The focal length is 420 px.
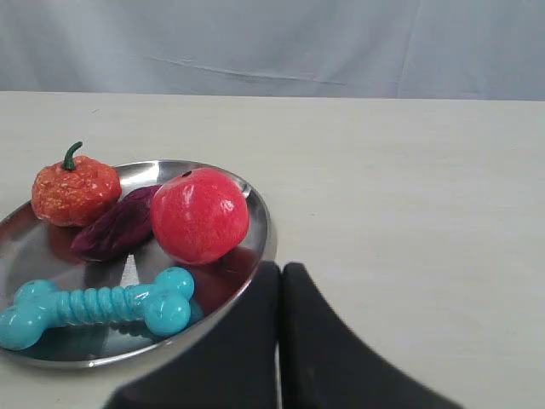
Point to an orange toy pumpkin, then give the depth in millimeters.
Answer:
(75, 190), 400 millimeters

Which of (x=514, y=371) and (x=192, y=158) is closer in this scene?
(x=514, y=371)

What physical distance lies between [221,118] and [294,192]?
0.725ft

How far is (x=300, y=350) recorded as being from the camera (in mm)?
73

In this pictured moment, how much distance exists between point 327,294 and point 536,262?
0.179 metres

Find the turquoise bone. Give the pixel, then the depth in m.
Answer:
(96, 305), 0.315 m

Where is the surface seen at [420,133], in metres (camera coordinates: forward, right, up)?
(0.550, 0.194, 0.071)

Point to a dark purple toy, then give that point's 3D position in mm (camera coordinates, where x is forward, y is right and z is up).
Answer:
(115,225), at (380, -141, -34)

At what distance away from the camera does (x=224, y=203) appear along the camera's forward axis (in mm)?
329

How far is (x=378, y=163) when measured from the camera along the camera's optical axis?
0.496m

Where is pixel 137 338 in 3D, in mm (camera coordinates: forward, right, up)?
(309, -98, -110)

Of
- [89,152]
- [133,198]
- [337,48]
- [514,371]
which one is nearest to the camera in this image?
[514,371]

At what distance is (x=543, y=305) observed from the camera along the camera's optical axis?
12.52 inches

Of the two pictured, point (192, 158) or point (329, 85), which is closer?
point (192, 158)

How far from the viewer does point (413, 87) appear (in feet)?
3.082

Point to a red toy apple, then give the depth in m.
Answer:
(200, 216), 0.320 m

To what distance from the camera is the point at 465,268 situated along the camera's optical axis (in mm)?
353

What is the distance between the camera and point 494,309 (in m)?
0.317

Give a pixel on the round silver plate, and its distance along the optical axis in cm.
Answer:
[260, 231], 40.1 cm

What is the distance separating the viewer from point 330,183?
46.6 centimetres

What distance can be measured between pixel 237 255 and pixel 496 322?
20.9 cm

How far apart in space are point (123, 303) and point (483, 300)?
0.273m
